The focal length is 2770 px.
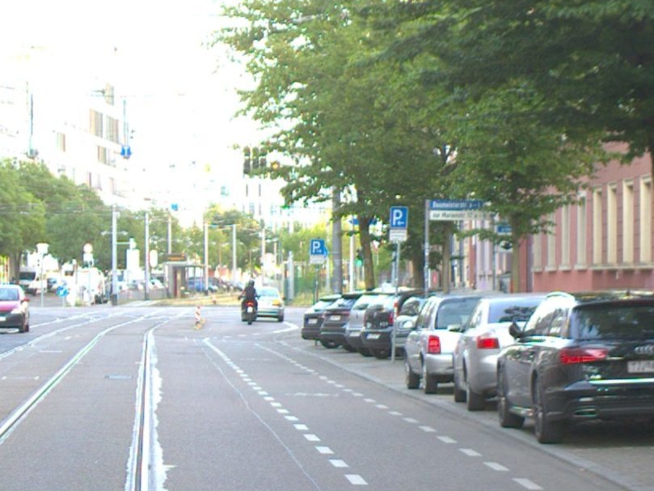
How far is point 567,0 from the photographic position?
3151cm

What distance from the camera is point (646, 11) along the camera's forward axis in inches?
1089

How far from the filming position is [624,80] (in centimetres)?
3042

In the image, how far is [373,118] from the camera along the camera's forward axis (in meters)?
54.5

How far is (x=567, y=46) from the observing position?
32.5 metres

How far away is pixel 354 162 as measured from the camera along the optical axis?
63.2 m
